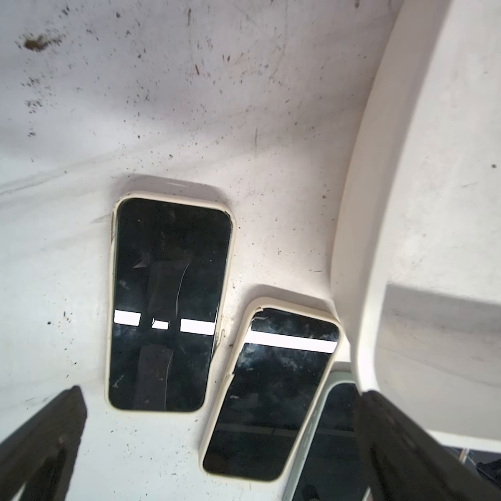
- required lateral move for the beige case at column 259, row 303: right
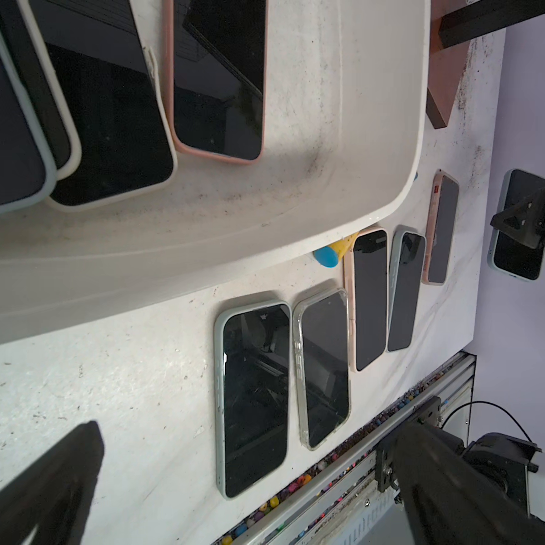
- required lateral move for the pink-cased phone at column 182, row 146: left
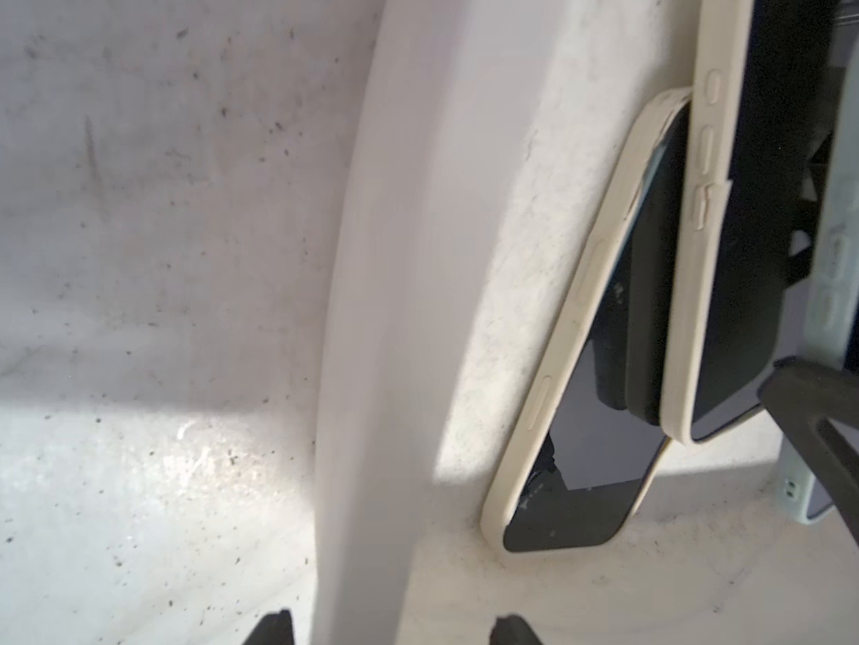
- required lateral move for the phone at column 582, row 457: right
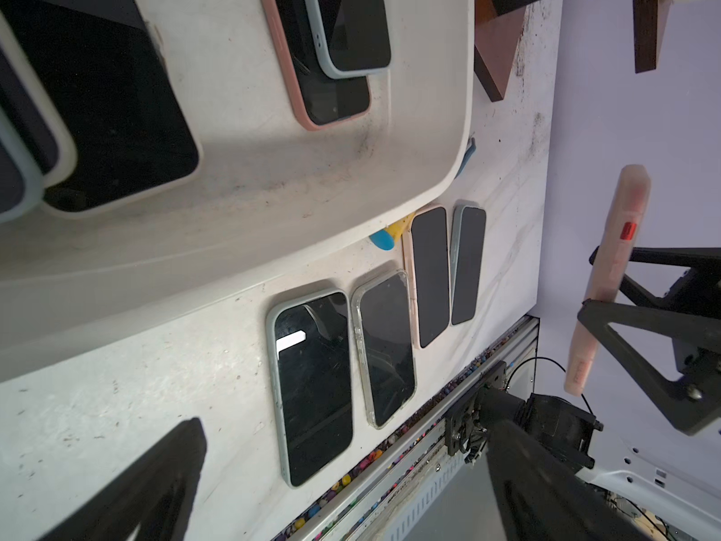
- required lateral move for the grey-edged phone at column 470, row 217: right
